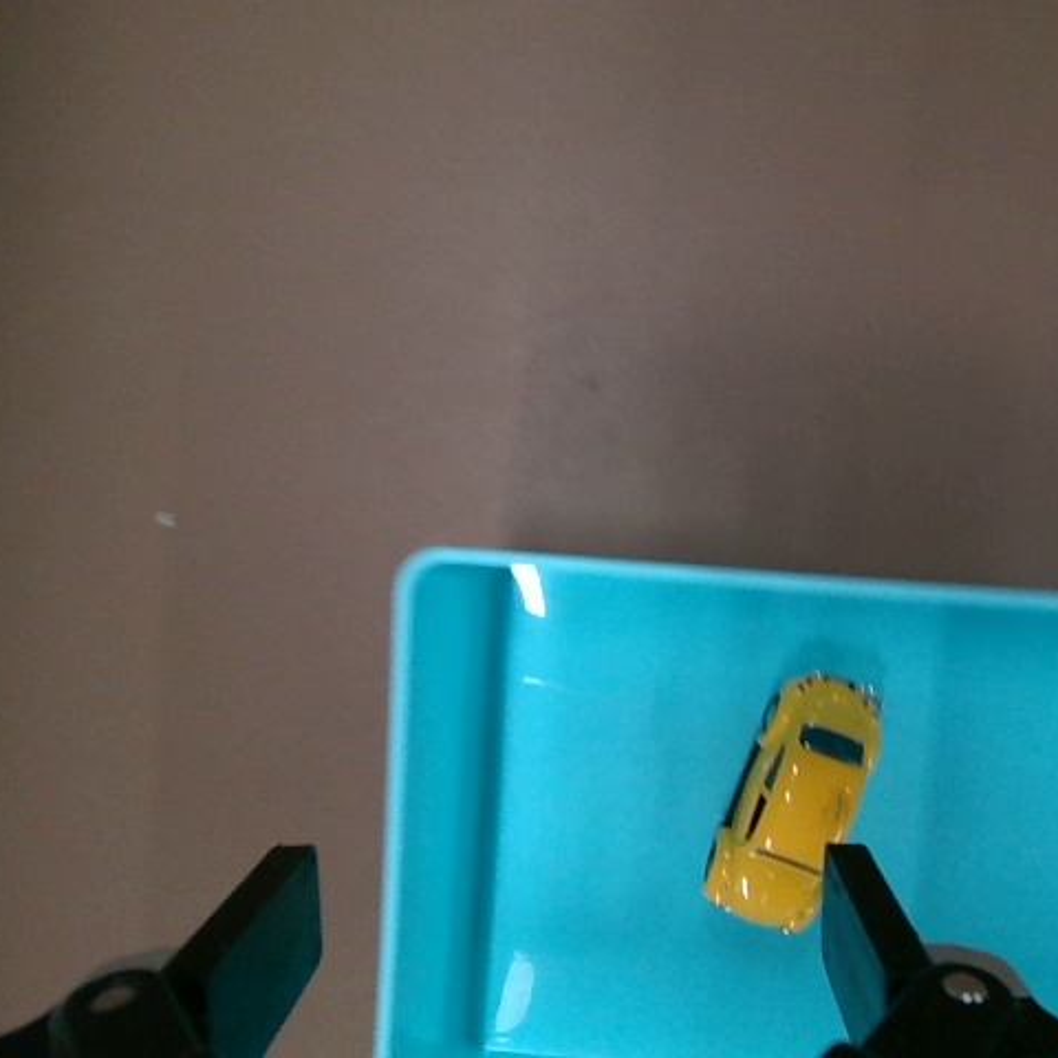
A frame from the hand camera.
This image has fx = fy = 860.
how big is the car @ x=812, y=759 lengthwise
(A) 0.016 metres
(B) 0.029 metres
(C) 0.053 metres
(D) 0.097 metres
D

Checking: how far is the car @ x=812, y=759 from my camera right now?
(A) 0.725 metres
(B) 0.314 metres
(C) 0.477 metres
B

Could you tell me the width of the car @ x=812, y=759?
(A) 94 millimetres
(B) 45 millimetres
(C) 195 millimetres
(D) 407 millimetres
B

